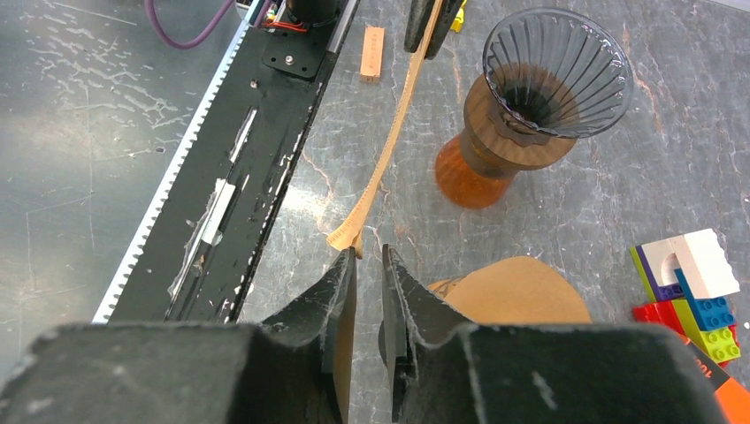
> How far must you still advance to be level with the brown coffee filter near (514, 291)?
0.6in
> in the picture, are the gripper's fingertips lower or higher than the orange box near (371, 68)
lower
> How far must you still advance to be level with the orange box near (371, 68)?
14.0in
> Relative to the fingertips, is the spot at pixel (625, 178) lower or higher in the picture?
higher
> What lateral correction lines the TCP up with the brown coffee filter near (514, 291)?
right by 3.0in
